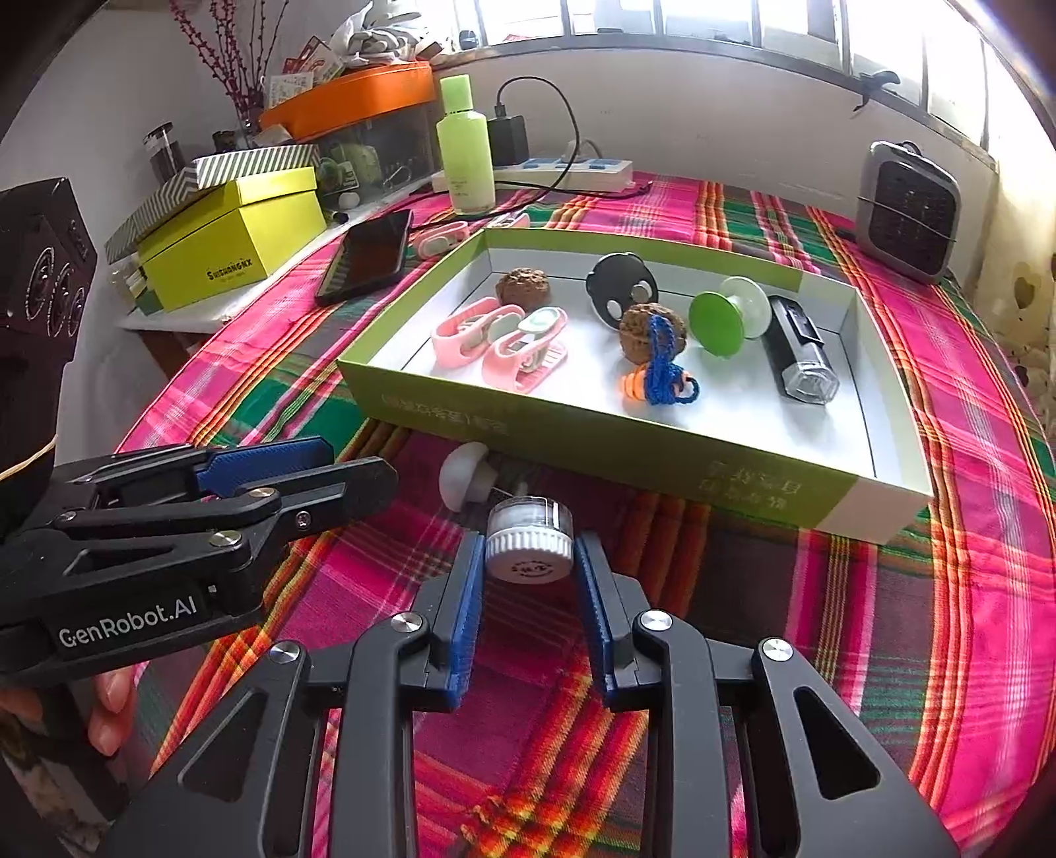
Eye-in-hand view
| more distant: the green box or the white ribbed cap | The green box |
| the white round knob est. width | 2.0 cm |
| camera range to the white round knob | 13.4 cm |
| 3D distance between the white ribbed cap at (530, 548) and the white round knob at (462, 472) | 3.8 cm |
